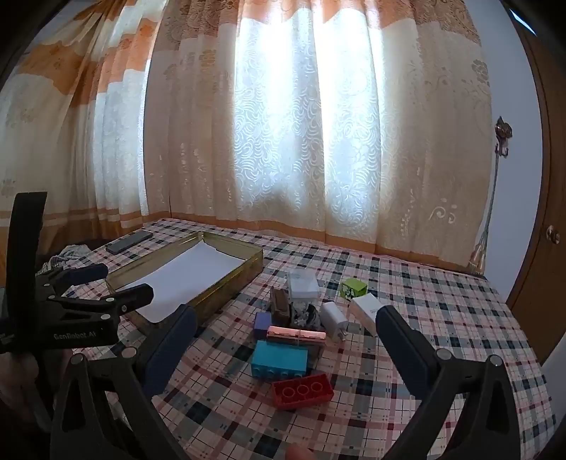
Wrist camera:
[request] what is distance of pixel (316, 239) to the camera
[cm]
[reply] Looks like 62.5 centimetres.
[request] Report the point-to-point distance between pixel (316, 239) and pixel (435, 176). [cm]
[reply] My estimate is 37.9 centimetres.
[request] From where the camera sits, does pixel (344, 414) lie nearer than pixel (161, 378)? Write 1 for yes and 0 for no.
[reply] 0
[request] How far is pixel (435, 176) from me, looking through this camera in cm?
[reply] That's 42.7 centimetres.
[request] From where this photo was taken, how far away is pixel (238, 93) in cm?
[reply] Its depth is about 50.3 centimetres.
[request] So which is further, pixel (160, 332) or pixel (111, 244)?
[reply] Pixel (111, 244) is the farther one.
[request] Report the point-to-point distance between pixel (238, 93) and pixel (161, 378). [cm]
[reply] 65.8 centimetres or so.
